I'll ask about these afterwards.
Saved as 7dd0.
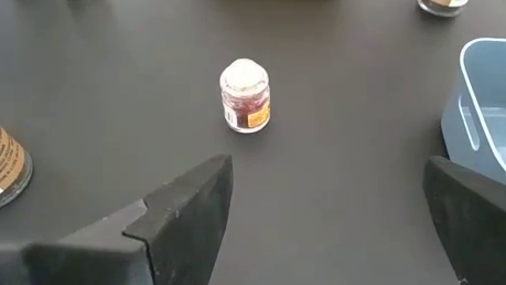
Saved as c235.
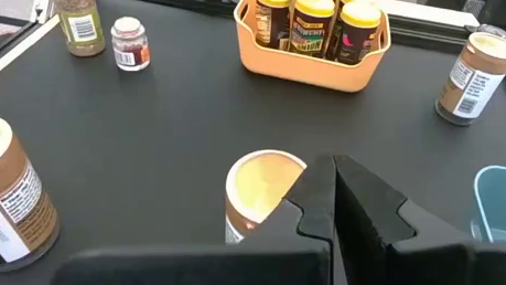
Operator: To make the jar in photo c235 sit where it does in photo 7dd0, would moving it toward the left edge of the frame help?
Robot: no
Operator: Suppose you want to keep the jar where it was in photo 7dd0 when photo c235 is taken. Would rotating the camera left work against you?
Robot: no
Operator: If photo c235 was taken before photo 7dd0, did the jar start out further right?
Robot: no
